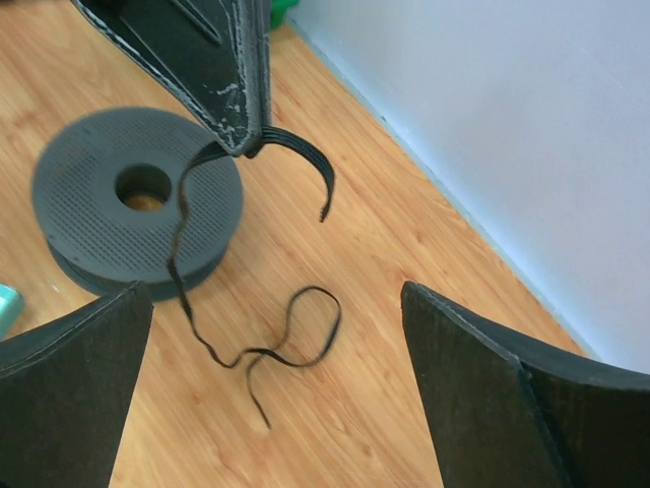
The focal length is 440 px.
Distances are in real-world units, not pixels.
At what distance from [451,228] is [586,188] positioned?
16.4cm

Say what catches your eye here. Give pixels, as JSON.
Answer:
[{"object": "cables", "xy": [259, 354]}]

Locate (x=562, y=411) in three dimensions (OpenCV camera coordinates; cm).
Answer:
(3.7, 2.6, 7.2)

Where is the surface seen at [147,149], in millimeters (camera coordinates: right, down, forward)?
(-181, -96, 429)

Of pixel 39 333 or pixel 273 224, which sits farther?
pixel 273 224

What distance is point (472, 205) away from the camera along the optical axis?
659 millimetres

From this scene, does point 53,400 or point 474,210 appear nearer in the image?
point 53,400

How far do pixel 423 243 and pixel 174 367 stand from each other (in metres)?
0.36

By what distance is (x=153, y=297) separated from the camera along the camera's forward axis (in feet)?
1.40

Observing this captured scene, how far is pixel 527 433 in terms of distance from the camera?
0.08 metres

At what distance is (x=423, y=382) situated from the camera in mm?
138

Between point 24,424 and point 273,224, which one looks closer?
point 24,424

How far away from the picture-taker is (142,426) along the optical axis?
38.2 centimetres

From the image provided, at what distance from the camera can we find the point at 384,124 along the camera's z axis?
0.70 metres

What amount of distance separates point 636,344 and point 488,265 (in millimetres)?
204

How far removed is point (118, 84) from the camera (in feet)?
1.73

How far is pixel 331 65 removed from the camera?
2.303 feet

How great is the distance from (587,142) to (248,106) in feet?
1.67
